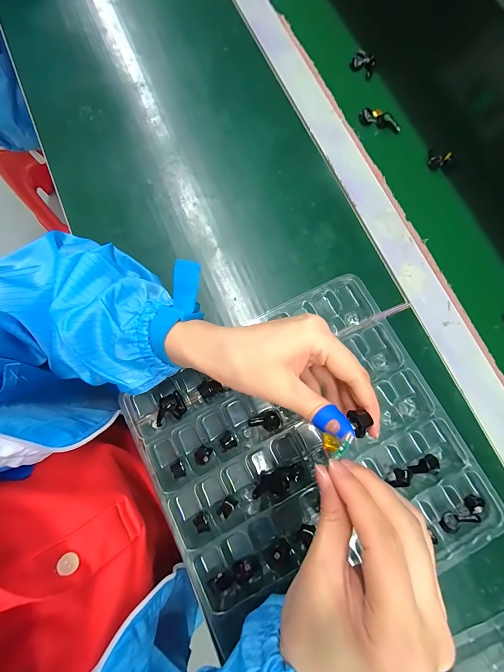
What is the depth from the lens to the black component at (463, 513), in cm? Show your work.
Edges: (444, 531), (484, 500)
Real span across the line of sight ≈ 4.3 cm
Span in pixels = √((484 − 444)² + (531 − 500)²) = 51 px
Focal length ≈ 300 px
Distance from the camera = focal length × real span ÷ span in pixels = 300 × 4.3 ÷ 51 = 25.3 cm
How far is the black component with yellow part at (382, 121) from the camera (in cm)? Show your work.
Edges: (358, 116), (400, 127)
Real span across the line of sight ≈ 5.3 cm
Span in pixels = √((400 − 358)² + (127 − 116)²) = 43 px
Distance from the camera = focal length × real span ÷ span in pixels = 300 × 5.3 ÷ 43 = 37.0 cm
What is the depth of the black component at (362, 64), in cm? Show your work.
Edges: (351, 59), (374, 71)
Real span across the line of sight ≈ 3.2 cm
Span in pixels = √((374 − 351)² + (71 − 59)²) = 26 px
Distance from the camera = focal length × real span ÷ span in pixels = 300 × 3.2 ÷ 26 = 36.9 cm
